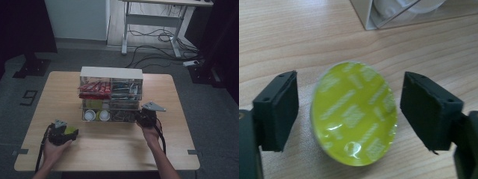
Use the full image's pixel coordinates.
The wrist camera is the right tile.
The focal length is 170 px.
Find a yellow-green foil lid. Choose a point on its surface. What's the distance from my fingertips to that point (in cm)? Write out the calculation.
Where the fingertips would meet: pixel (346, 78), depth ≈ 10.8 cm
Yellow-green foil lid: pixel (353, 112), depth ≈ 8.6 cm
Ahead = object depth - fingertip depth = 8.6 - 10.8 = -2.2 cm
Right of the fingertips ≈ 0.3 cm
Down from the fingertips ≈ 1.8 cm
Total distance = √(ahead² + right² + down²) = √((-2.2)² + 0.3² + 1.8²) = 2.9 cm
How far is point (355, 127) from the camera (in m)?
0.090
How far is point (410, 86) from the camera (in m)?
0.093
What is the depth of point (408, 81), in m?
0.095
